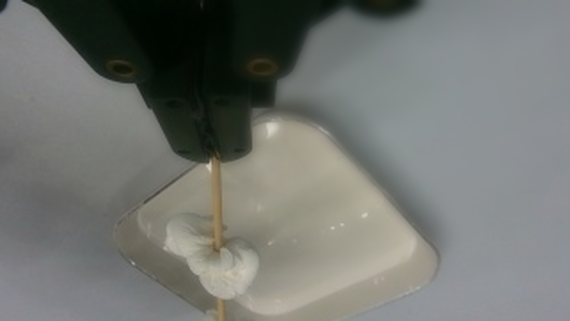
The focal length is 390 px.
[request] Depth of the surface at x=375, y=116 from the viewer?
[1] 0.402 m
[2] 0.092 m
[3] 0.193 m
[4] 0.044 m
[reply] 3
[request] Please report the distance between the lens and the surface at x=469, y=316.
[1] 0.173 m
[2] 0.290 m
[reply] 2
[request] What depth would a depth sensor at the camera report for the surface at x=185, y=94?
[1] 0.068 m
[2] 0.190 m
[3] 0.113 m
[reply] 1
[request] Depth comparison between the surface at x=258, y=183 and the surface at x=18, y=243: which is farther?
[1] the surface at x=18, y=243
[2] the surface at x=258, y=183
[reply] 1
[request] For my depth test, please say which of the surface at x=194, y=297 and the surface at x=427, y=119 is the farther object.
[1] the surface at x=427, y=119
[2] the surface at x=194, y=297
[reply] 2
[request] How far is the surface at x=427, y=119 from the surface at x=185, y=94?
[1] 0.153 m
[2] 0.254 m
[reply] 1
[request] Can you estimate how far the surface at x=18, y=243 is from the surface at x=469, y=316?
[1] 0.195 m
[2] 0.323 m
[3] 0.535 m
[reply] 2
